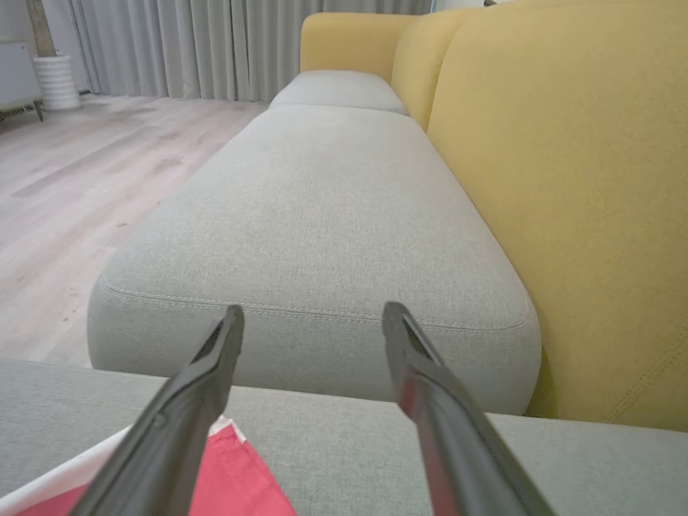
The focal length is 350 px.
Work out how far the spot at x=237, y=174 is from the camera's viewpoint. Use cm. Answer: That's 62.1 cm.
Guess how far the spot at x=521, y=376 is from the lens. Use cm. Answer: The depth is 41.4 cm.
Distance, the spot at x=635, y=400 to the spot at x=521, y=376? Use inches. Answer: Best guess: 4.1 in.
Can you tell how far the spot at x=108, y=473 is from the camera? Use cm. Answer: 5.4 cm or so.
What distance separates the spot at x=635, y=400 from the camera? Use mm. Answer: Close to 365 mm.
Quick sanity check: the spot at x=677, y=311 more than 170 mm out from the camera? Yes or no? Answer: yes
